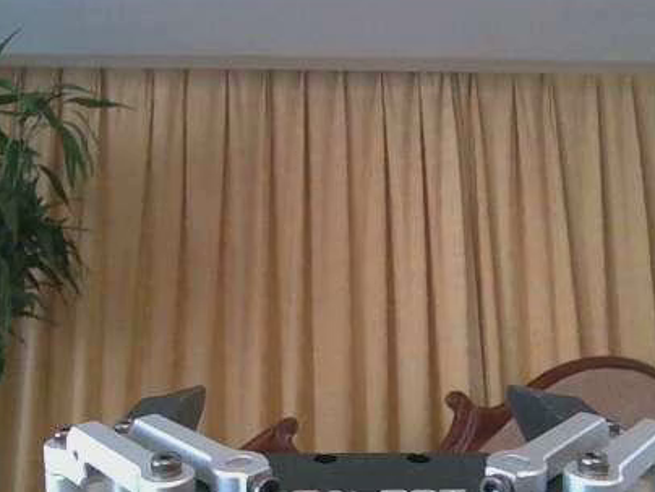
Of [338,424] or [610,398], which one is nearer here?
[610,398]

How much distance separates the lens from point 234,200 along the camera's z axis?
8.739 feet

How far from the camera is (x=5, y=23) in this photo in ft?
7.350

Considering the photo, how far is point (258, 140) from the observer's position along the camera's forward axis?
271.5cm

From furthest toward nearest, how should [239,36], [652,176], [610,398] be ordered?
[652,176], [239,36], [610,398]

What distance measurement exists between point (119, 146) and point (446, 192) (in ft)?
4.548

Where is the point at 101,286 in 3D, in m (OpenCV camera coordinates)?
(-0.914, 0.164, 2.569)

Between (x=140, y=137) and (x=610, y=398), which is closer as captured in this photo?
(x=610, y=398)

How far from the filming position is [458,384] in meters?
2.483

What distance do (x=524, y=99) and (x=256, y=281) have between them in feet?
4.682

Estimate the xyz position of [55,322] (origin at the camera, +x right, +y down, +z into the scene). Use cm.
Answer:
(-108.3, 30.4, 253.0)

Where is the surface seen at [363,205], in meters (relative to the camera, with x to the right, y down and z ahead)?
(0.151, -0.170, 2.680)

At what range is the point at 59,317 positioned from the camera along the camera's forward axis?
2.534 metres

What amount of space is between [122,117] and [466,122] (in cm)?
147.1

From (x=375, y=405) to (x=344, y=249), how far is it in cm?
63.8

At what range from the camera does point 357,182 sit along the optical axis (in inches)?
106.24

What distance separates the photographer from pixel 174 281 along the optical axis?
258.9cm

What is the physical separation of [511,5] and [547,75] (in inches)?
31.57

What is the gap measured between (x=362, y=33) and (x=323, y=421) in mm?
1488

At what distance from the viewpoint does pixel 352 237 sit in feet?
8.706

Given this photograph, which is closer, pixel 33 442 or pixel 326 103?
pixel 33 442

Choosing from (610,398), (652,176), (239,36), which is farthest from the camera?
(652,176)

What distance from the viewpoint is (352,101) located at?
277.0 centimetres
